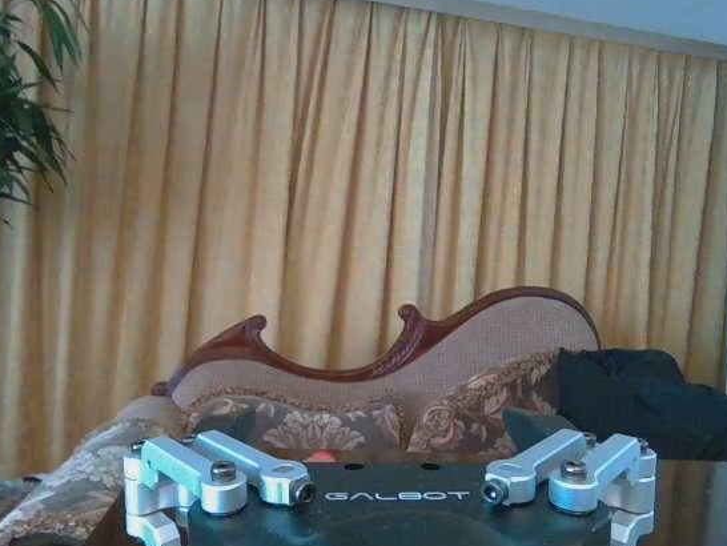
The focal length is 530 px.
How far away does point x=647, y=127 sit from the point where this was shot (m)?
2.76 meters.
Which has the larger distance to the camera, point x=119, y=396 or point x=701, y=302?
Point x=701, y=302.
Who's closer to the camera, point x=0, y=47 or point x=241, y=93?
Point x=0, y=47.
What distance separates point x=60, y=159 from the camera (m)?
2.16 meters.
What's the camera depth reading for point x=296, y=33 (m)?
2.42 meters.
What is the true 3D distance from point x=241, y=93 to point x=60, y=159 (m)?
0.81 meters.
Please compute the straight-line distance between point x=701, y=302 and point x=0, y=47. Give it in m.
3.29 meters.
